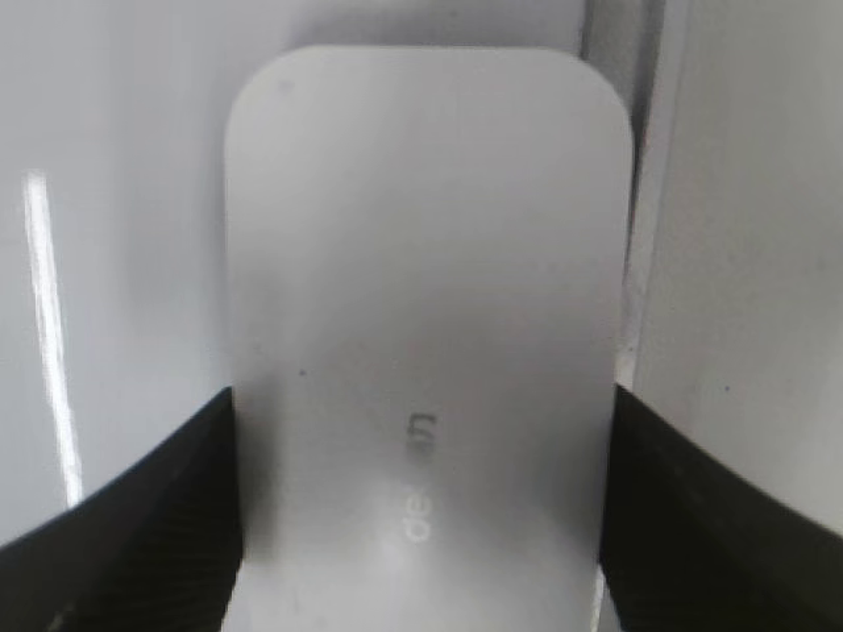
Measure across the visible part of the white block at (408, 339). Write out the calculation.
True span ≈ 5.8 cm
Edge pixels: (235, 339), (615, 339)
Span in the image = 615 − 235 = 380 px
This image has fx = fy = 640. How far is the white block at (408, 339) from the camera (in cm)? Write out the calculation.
Distance = focal length × true span ÷ span in the image = 640 × 5.8 ÷ 380 = 9.8 cm
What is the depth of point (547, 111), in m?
0.092
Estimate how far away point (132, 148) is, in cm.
13.9
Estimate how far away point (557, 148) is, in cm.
9.3
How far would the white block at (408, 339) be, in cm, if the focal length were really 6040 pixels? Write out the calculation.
Distance = focal length × true span ÷ span in the image = 6040 × 5.8 ÷ 380 = 92.2 cm
